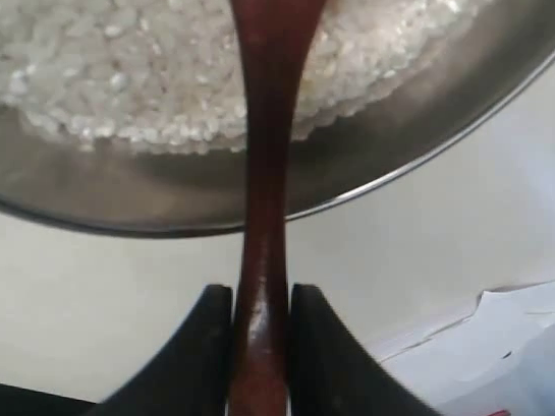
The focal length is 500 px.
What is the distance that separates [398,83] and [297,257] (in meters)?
0.17

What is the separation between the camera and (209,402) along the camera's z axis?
74 mm

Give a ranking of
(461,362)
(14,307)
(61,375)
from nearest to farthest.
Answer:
1. (14,307)
2. (61,375)
3. (461,362)

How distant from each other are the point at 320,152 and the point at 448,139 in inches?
1.27

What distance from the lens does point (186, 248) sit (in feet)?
0.82

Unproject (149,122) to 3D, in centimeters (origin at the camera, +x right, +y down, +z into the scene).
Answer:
(-3.1, -2.0, 11.9)

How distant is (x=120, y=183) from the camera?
11.8cm

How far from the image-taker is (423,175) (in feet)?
0.85

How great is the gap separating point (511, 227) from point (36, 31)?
1.066 ft

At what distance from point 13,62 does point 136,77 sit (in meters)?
0.02

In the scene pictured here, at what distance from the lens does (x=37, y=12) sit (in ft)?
0.29

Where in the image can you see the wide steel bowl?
(420, 147)

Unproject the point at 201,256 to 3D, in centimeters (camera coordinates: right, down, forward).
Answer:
(-4.0, 2.5, 26.0)

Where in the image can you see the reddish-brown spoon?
(269, 117)

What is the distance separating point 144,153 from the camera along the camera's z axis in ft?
0.41

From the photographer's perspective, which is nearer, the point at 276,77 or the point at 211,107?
the point at 276,77

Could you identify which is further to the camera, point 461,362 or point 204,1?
point 461,362

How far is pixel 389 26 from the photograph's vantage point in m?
0.12

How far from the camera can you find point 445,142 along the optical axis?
121 mm
